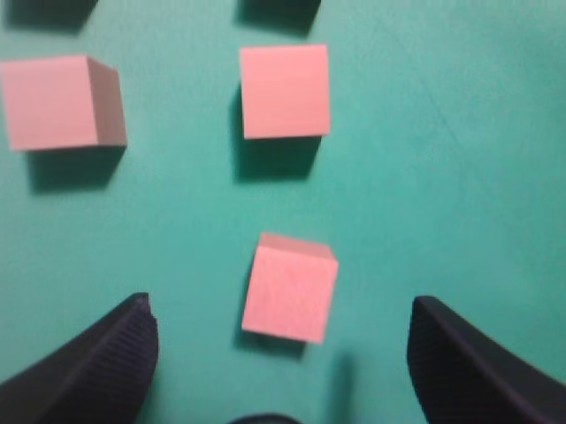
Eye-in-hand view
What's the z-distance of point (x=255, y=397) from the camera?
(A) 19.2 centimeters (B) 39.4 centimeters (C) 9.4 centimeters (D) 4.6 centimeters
(A)
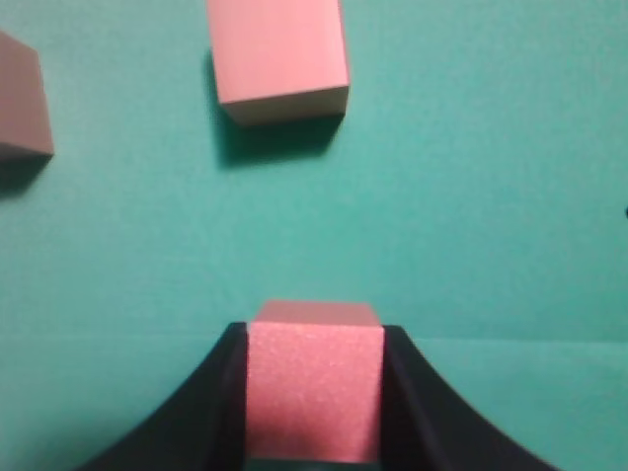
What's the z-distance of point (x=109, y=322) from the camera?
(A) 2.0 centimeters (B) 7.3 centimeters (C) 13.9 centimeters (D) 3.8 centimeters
(C)
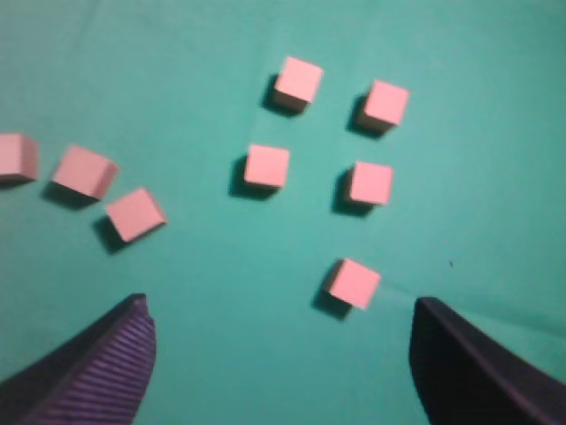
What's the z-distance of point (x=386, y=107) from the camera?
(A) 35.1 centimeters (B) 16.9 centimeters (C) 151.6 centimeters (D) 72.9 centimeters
(A)
